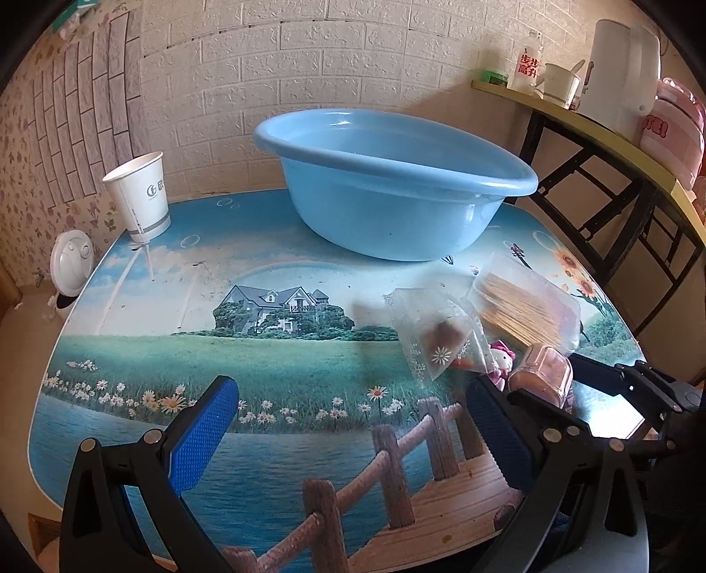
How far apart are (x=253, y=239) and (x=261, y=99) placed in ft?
1.748

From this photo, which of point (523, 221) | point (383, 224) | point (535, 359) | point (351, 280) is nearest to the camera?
point (535, 359)

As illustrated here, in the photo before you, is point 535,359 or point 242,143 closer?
point 535,359

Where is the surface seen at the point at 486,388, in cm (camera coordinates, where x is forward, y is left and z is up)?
(9.3, -5.2, -3.5)

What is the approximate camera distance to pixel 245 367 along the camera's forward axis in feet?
0.476

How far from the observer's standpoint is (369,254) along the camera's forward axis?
0.207m

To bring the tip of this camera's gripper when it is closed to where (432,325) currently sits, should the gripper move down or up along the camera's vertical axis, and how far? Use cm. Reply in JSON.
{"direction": "up", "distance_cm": 1.9}

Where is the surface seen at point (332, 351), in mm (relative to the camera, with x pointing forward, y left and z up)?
(159, 11, -31)

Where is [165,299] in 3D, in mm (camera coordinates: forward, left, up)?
(175, 145, 0)

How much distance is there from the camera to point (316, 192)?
0.578ft

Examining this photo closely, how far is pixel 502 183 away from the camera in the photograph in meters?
0.130

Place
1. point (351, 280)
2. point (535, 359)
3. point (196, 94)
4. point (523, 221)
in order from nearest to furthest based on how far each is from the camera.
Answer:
point (535, 359)
point (351, 280)
point (523, 221)
point (196, 94)

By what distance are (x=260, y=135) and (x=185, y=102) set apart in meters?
0.614

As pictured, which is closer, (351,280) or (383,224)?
(383,224)

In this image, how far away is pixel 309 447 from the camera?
0.118m

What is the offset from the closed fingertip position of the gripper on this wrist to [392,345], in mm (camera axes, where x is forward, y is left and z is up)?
(33, -25, 6)

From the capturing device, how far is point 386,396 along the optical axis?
0.459ft

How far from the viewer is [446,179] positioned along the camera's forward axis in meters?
0.122

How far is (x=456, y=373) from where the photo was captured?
15.2cm

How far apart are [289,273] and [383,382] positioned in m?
0.109

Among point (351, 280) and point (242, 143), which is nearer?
point (351, 280)

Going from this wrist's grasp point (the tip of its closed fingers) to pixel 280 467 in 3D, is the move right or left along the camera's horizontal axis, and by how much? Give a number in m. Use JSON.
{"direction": "left", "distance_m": 0.034}

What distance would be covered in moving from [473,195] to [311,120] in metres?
0.214

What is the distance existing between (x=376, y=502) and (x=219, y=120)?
781 millimetres

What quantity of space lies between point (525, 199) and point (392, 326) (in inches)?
27.61

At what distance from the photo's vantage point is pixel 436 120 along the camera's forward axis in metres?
0.586

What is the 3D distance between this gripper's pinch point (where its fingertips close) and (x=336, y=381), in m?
0.020
